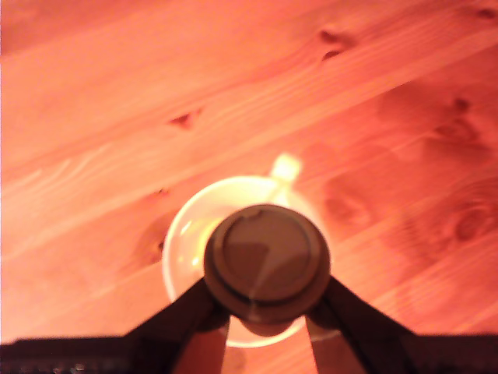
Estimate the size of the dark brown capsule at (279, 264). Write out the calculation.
True size ≈ 3.4 cm
Endpoints: (204, 264), (330, 264)
Size in the image = 330 − 204 = 126 px
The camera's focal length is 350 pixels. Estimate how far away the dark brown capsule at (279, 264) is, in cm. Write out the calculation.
Distance from the camera = focal length × true size / size in the image = 350 × 3.4 / 126 = 9.4 cm
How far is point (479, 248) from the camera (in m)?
0.28
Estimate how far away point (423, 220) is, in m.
0.28
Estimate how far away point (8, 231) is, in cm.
23.4
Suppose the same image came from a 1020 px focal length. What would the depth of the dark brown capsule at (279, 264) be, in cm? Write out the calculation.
Distance from the camera = focal length × true size / size in the image = 1020 × 3.4 / 126 = 27.5 cm
